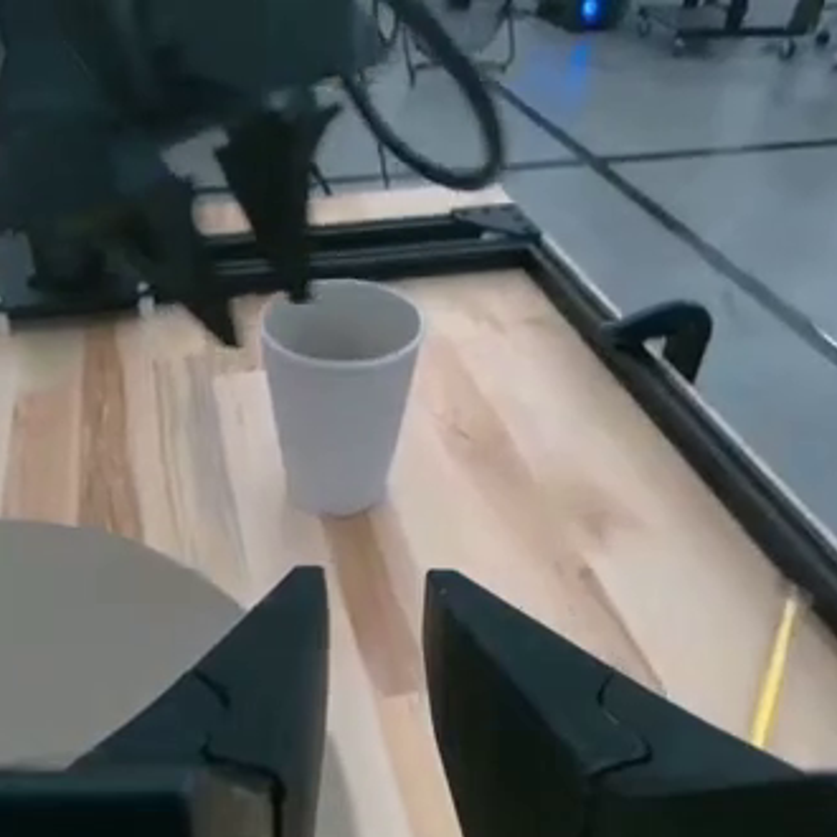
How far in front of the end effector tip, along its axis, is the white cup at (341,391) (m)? 0.280
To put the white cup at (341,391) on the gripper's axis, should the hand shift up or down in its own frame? down
